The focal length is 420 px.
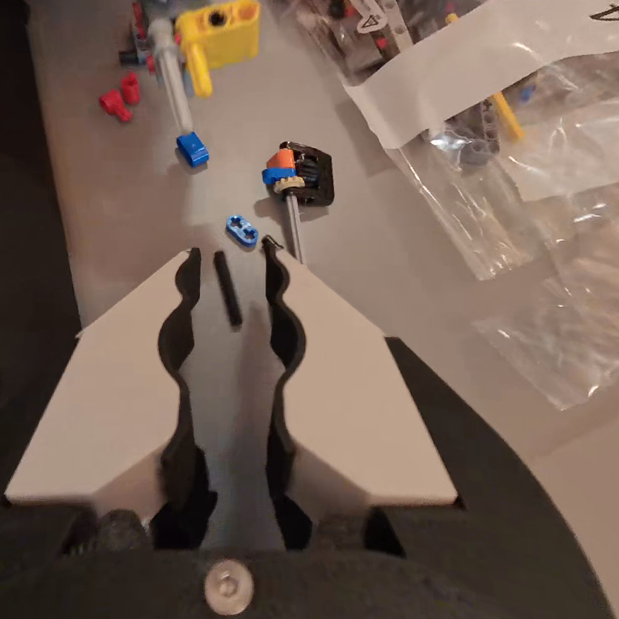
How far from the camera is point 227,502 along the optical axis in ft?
0.476

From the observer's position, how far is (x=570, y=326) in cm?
18.0

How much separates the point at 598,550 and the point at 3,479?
19.7cm

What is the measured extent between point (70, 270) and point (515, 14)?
220 millimetres

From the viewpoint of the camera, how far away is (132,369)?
0.081m

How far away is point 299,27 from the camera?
8.61 inches

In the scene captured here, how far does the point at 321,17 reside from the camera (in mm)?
222

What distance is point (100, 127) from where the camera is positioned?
0.172m

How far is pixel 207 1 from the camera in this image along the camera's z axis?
112 millimetres

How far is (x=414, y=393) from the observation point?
0.282ft

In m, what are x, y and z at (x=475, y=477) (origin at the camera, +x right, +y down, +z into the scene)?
(0.025, 0.026, 0.073)

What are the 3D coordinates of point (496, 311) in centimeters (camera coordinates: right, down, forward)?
(7.4, 0.0, 19.3)

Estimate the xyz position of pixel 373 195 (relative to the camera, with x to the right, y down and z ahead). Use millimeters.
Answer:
(27, -52, 199)

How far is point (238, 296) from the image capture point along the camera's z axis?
0.551 feet
